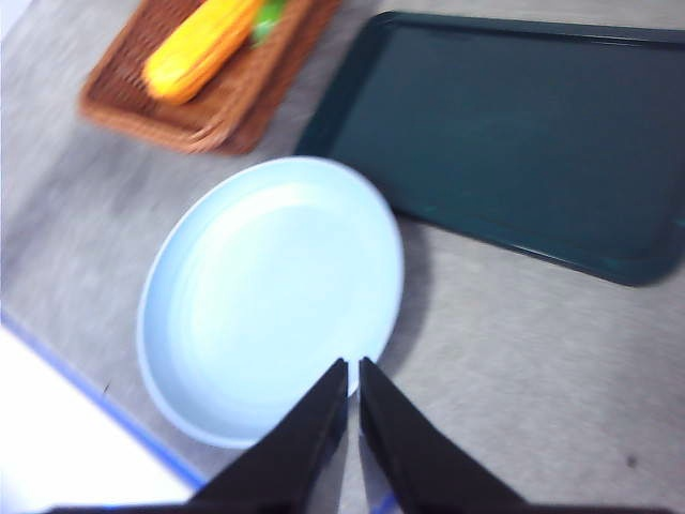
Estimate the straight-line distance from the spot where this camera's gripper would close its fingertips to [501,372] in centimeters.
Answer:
16.5

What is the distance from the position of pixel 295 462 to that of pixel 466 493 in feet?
0.08

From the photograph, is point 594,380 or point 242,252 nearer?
point 594,380

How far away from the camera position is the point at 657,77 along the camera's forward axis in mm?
291

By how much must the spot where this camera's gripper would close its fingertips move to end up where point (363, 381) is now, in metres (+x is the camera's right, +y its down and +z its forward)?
(0.002, -0.002, -0.018)

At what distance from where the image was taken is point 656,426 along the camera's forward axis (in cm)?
22.7

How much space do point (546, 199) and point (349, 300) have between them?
136mm

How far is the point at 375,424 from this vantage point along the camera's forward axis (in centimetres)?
8.8

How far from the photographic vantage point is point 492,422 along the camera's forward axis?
10.04 inches

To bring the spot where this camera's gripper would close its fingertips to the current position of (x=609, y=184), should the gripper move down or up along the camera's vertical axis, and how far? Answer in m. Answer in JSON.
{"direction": "up", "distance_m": 0.070}

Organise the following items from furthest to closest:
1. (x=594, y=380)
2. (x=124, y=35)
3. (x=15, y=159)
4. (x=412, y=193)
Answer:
1. (x=15, y=159)
2. (x=124, y=35)
3. (x=412, y=193)
4. (x=594, y=380)

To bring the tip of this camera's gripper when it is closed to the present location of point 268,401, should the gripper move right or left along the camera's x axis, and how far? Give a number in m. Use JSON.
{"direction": "left", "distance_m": 0.054}

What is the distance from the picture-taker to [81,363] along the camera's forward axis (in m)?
0.39

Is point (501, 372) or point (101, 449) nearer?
point (501, 372)

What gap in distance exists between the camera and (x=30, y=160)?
21.60 inches

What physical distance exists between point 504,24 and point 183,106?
0.949 ft

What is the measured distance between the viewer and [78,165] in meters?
0.50

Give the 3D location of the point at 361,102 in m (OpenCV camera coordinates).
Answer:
(0.008, -0.121, 0.380)

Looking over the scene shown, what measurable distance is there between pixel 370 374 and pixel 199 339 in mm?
275

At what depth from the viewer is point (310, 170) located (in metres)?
0.35

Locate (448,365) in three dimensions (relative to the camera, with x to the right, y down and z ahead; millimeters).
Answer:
(56, 63, 276)

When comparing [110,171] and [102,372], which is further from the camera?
[110,171]

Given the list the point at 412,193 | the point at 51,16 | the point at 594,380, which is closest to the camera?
the point at 594,380

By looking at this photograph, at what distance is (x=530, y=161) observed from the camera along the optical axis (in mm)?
302

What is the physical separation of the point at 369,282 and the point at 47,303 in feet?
1.02

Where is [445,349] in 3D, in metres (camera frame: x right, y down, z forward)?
(0.055, 0.055, 0.280)

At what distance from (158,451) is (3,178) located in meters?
0.42
